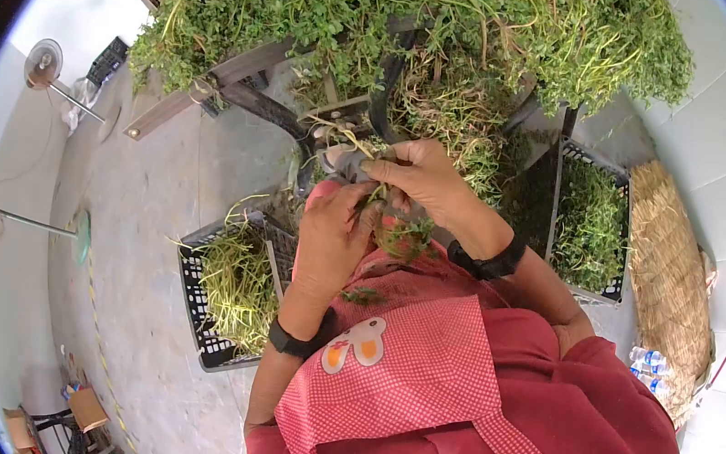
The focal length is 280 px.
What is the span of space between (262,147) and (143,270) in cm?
91.2

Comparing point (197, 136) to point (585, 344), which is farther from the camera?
point (197, 136)

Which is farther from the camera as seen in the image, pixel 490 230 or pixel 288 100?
pixel 288 100

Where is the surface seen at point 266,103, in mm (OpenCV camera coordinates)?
(-210, -269, 547)

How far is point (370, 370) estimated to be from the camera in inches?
8.08

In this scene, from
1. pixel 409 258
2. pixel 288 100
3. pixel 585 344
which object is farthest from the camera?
pixel 288 100

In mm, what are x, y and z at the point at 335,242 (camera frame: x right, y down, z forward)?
(-26, 15, 261)

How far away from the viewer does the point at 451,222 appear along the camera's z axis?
10.92 inches

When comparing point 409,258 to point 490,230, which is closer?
point 490,230

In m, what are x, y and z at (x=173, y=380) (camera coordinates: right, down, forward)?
(-0.936, 0.712, 0.980)

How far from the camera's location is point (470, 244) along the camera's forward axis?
28.6 cm

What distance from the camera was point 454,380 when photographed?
184 mm

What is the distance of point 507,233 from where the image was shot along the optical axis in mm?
267

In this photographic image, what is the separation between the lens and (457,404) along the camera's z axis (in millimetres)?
167

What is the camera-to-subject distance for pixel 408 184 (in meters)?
0.275

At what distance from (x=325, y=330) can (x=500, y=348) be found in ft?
0.726

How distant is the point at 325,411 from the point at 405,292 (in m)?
0.180

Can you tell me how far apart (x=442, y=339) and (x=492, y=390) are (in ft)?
0.209

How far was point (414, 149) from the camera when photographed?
11.21 inches

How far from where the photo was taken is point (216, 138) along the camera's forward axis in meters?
1.270

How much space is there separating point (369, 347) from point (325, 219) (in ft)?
0.404

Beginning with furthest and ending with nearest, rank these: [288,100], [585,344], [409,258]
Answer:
1. [288,100]
2. [409,258]
3. [585,344]

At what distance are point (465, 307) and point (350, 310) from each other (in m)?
0.148
